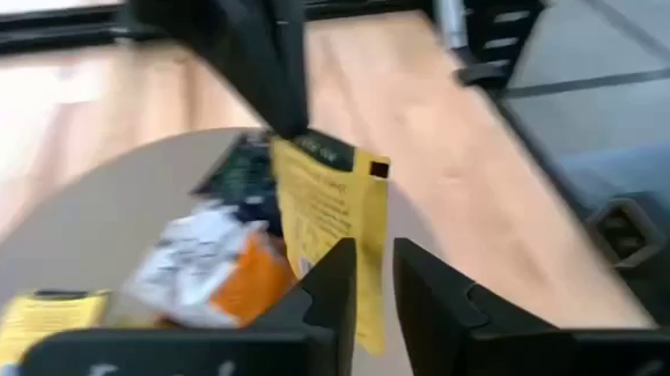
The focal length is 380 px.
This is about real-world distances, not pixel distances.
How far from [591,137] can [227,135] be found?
66.94 inches

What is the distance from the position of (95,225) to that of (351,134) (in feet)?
0.818

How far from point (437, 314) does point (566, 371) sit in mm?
34

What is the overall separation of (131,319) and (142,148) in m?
0.177

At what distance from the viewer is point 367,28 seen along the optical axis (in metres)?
0.526

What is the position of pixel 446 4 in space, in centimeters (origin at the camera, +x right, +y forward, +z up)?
(14.8, 49.6, 24.5)

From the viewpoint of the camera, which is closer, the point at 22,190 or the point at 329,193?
the point at 329,193

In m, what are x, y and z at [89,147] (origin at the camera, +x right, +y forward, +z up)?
(-0.248, 0.381, 0.041)

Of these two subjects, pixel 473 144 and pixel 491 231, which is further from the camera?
pixel 473 144

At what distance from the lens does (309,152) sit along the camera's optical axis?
5.19 inches

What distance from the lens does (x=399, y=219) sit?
326 millimetres

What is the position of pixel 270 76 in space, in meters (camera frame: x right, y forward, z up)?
(-0.022, 0.129, 0.038)

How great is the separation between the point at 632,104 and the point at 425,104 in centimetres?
184.1

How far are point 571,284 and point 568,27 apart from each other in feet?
7.906

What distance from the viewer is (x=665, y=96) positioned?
1.749 metres

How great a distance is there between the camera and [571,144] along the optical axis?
153.9 cm

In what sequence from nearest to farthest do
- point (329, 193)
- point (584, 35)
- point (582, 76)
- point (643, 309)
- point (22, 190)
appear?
point (329, 193)
point (643, 309)
point (22, 190)
point (582, 76)
point (584, 35)

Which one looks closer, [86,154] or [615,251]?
[615,251]

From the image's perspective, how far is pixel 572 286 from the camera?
0.291 meters

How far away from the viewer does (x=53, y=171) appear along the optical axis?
1.185 ft

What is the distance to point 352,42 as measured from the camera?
503 millimetres

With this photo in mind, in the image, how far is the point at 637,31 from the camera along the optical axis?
2.119 meters

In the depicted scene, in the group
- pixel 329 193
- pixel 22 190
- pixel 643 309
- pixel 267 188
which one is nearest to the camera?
pixel 329 193
